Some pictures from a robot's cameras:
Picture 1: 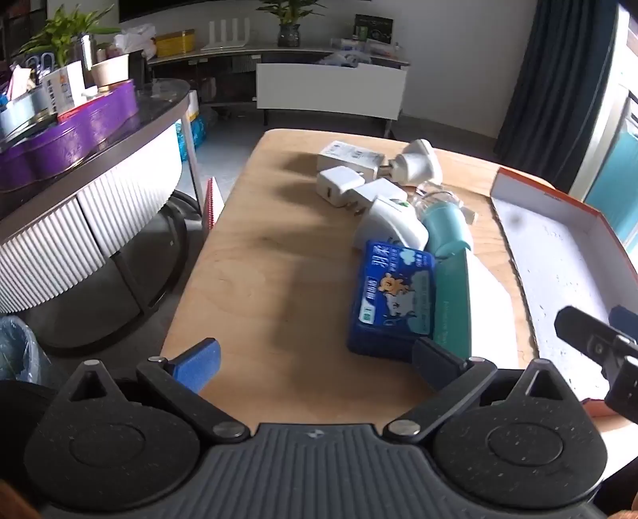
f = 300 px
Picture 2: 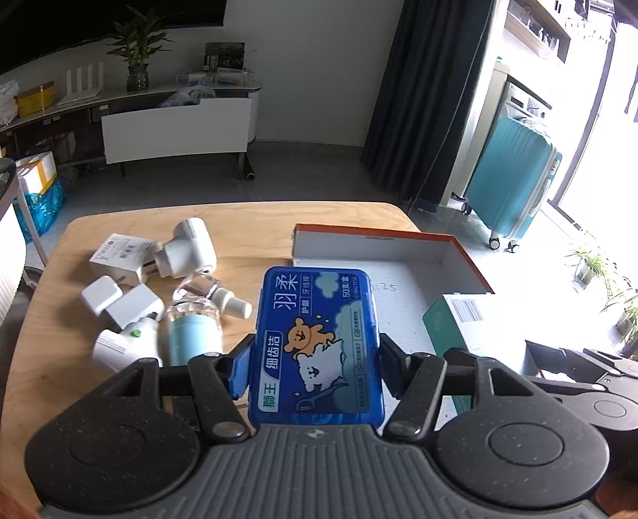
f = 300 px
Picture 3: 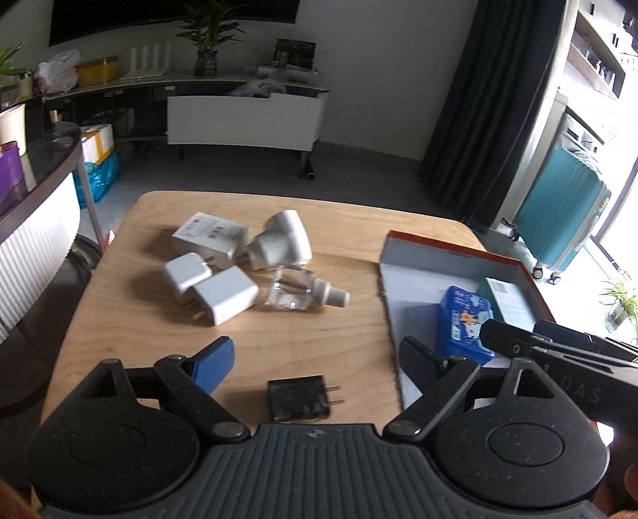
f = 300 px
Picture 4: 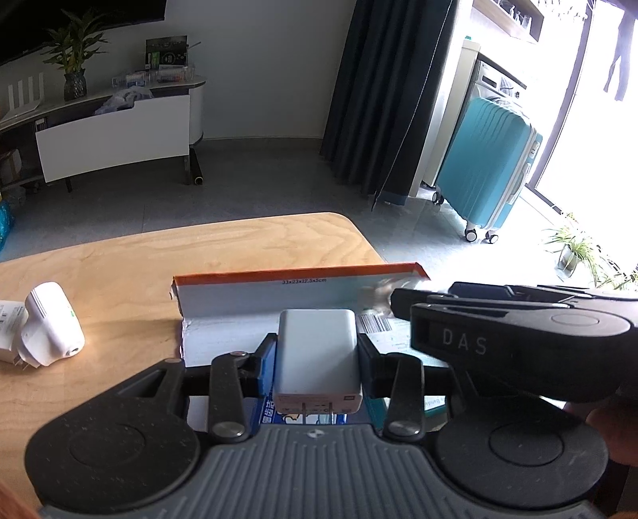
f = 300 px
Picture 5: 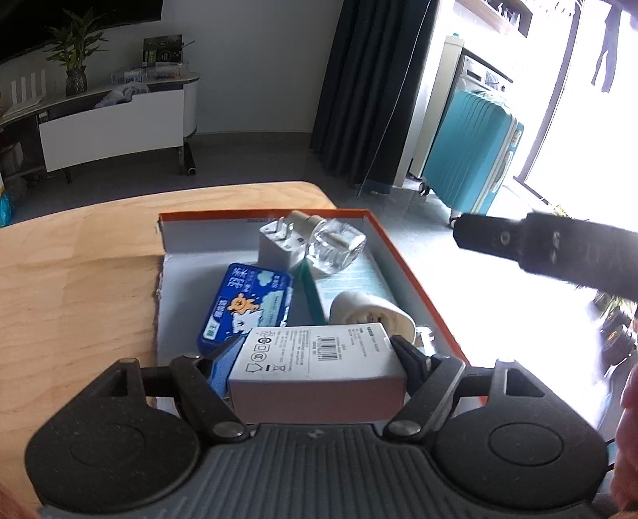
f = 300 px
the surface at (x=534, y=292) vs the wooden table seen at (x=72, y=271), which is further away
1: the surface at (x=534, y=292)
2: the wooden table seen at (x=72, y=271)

1

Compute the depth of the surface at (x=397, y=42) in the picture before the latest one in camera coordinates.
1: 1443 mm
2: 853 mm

2

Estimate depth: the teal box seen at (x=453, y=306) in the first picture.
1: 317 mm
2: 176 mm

2

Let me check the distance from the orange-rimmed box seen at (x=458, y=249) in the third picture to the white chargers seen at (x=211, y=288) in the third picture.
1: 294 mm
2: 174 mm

1

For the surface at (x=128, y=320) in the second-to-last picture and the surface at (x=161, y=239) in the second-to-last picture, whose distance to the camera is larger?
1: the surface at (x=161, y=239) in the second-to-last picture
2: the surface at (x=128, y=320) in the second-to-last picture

1

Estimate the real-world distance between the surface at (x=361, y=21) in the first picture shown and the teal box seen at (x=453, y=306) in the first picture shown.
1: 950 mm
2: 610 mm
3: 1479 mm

3

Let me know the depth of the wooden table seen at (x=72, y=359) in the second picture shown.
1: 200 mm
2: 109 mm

1

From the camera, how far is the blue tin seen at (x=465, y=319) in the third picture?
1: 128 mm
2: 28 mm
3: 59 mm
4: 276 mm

4

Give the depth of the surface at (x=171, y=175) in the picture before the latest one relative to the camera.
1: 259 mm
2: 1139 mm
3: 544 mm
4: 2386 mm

2

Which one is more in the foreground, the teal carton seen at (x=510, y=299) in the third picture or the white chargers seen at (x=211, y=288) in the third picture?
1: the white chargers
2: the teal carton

1

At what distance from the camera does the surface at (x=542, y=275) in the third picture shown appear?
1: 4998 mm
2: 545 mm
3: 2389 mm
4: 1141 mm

4

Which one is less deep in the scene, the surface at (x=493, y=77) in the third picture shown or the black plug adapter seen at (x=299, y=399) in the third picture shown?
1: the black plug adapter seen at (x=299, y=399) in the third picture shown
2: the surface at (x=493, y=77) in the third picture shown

1

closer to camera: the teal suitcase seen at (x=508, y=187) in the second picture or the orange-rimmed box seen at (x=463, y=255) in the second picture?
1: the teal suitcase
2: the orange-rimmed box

2

